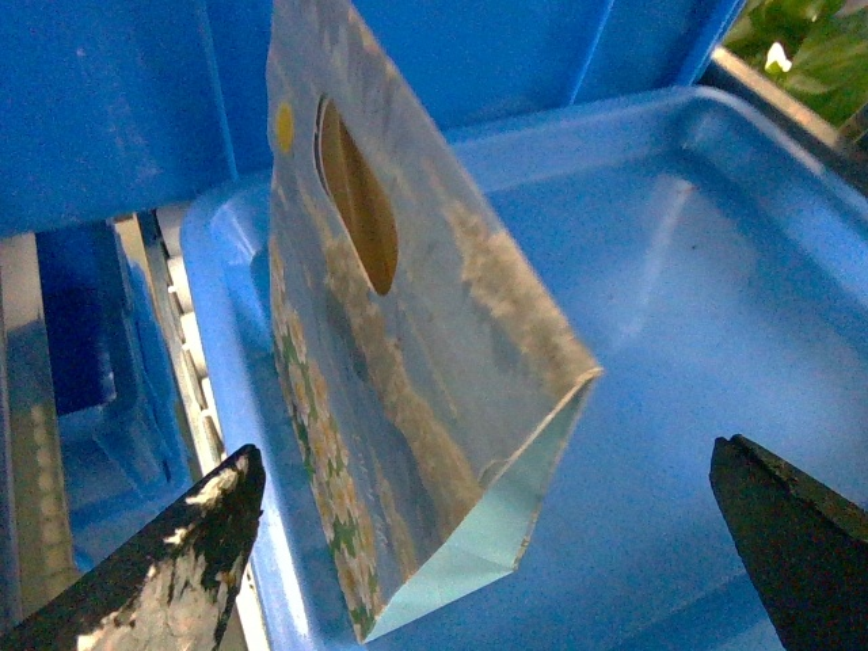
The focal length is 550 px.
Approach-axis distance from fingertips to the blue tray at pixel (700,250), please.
Close to 217 millimetres.
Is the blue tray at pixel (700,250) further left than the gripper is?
no
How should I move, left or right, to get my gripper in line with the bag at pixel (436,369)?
Pretty sure it's left.
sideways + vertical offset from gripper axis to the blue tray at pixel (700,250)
The gripper should go 137 millimetres to the right and 45 millimetres down.
